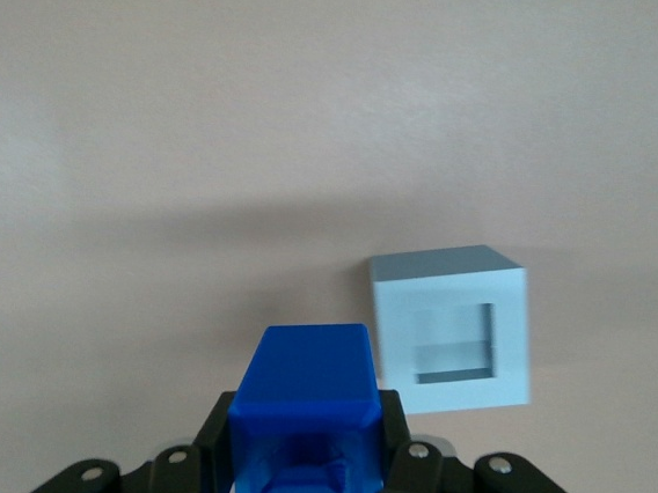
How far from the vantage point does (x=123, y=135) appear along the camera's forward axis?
339mm

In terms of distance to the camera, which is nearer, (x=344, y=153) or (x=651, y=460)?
(x=344, y=153)

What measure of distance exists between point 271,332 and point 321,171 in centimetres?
17.3

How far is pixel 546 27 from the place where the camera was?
31.2cm

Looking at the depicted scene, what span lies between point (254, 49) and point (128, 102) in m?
0.102

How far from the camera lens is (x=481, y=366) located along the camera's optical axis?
29.0 centimetres

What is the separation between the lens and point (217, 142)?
337 mm

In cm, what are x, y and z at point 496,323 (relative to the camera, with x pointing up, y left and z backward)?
(-4.8, -10.4, -27.3)

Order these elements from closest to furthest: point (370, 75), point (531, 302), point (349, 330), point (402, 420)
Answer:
1. point (402, 420)
2. point (349, 330)
3. point (370, 75)
4. point (531, 302)

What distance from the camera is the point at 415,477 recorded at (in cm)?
9.5

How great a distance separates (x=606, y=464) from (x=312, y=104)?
388mm

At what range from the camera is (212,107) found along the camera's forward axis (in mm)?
332

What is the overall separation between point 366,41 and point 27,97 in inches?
10.06

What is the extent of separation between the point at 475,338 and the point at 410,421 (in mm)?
126

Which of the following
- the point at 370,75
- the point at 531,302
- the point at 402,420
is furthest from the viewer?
the point at 531,302

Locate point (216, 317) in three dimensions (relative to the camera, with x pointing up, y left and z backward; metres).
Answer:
(-0.058, 0.091, -0.362)

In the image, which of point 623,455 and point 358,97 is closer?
point 358,97

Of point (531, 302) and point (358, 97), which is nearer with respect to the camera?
point (358, 97)

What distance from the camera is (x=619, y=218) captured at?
33.4 cm

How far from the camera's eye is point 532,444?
1.221ft

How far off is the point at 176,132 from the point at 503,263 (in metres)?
0.251

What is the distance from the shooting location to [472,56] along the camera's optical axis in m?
0.318

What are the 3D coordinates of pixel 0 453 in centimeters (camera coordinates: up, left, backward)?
(-18.1, 28.6, -39.3)
